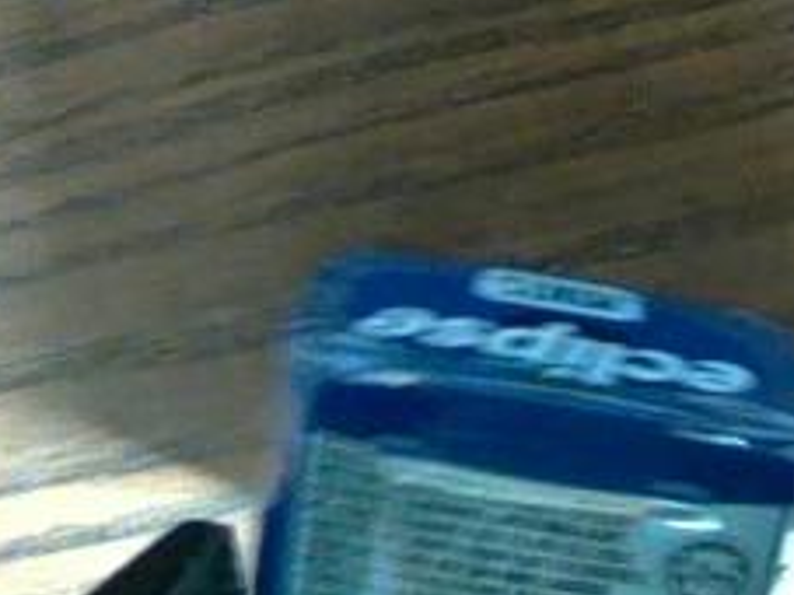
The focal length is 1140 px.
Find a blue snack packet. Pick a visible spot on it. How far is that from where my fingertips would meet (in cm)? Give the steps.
Where the fingertips would meet: at (512, 583), depth: about 9.5 cm
Blue snack packet: at (557, 435), depth: about 7.9 cm
Ahead = object depth - fingertip depth = 7.9 - 9.5 = -1.6 cm
Right of the fingertips: about 0.3 cm
Down from the fingertips: about -1.6 cm
Distance = sqrt(ahead^2 + right^2 + down^2) = sqrt((-1.6)^2 + 0.3^2 + (-1.6)^2) = 2.3 cm
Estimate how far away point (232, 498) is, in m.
0.111
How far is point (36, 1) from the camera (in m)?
0.098
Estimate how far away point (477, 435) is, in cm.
7.9
